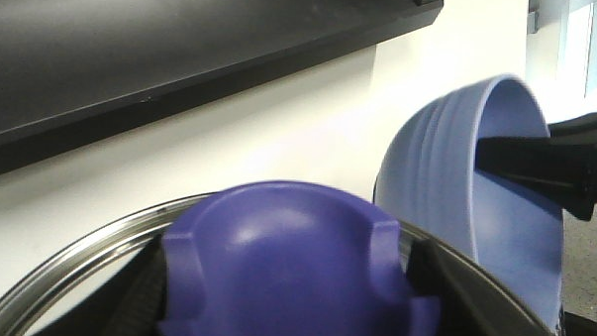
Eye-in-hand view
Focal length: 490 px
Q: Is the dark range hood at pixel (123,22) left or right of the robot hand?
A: Left
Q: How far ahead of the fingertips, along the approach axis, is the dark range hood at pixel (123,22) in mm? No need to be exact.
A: 194 mm
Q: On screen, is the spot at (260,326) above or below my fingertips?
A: Below
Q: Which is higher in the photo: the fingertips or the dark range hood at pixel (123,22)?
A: The dark range hood at pixel (123,22)
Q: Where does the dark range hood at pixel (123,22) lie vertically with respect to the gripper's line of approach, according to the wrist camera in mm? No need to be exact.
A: Up: 31 mm
